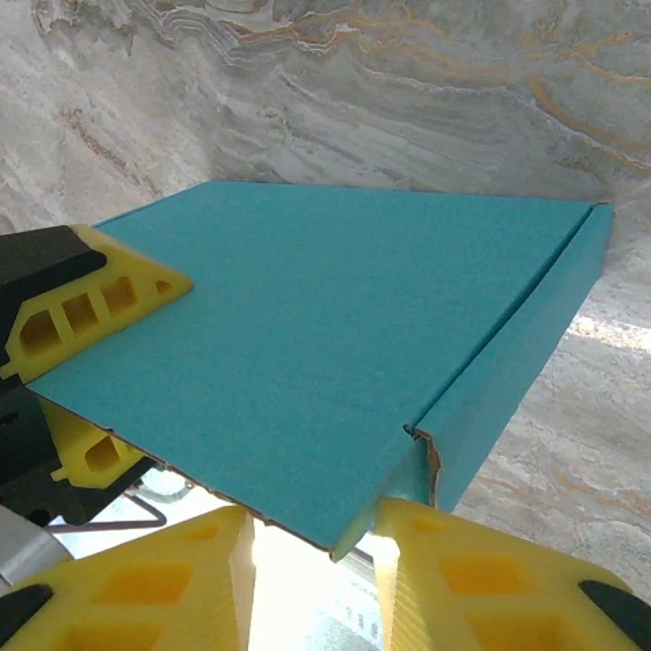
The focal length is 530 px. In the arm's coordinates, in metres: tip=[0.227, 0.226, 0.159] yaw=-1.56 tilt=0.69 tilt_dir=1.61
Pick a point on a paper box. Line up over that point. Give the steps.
Paper box: at (357, 342)
Going straight down, the gripper lands at: (566, 280)
Offset right in the image ≈ -0.019 m
Offset up in the image ≈ 0.013 m (measured parallel to the ground, though from here the point appears below the landing spot)
Image right, in the arm's axes = (cos(yaw), sin(yaw)) = (cos(-1.56), sin(-1.56)) = (0.011, -1.000)
Image up, in the arm's axes = (-sin(yaw), cos(yaw)) = (1.000, 0.011)
Move = offset right * image right + offset up * image up = -0.019 * (0.011, -1.000) + 0.013 * (1.000, 0.011) = (0.013, 0.019) m
Goal = tip + move = (0.227, 0.226) + (0.013, 0.019) = (0.240, 0.245) m
Length of the move = sqrt(0.013^2 + 0.019^2) = 0.023 m
Lined up already (within 0.02 m)? 0.023 >= 0.02, so no
